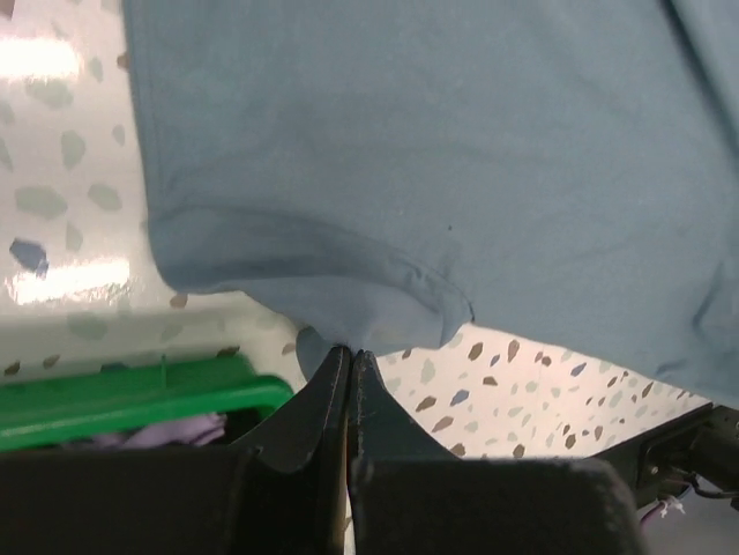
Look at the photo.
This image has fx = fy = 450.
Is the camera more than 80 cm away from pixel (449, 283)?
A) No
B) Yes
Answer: A)
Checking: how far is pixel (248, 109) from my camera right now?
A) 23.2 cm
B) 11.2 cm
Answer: A)
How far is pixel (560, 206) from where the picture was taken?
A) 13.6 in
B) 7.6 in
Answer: A)
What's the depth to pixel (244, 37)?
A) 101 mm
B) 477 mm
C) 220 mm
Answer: C)
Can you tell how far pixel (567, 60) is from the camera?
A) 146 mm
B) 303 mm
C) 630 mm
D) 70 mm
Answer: B)
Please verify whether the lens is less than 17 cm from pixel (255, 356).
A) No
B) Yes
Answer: A)
